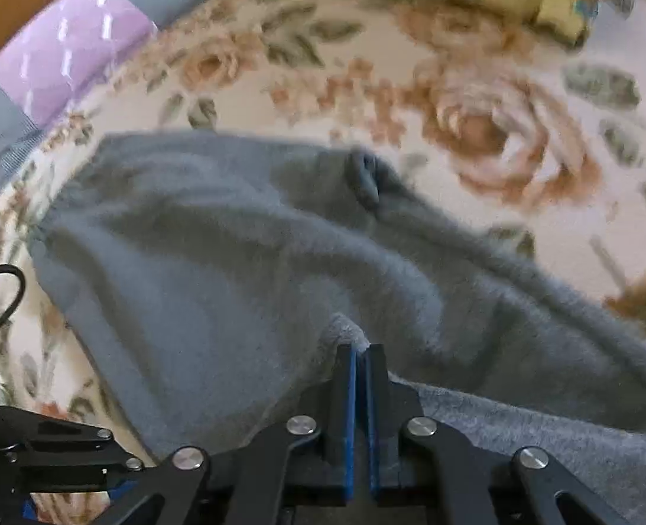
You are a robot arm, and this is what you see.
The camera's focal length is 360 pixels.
Okay, the spot at (x=473, y=272) versus the spot at (x=425, y=478): which one's closer to the camera?
spot at (x=425, y=478)
what is distance of the spot at (x=107, y=182) to the camera
(in cm) Just the number.
30
Range to the spot at (x=180, y=384)? (in cm) Just the number.
20
Distance of the spot at (x=544, y=125) relative to the spot at (x=180, y=384)? (in cm) Just the number.
30
Roughly how far is the spot at (x=473, y=272) from the spot at (x=535, y=75) in the actual scene? (in cm) Just the number.
21
Farther one, the spot at (x=544, y=125) or the spot at (x=103, y=446)?
spot at (x=544, y=125)
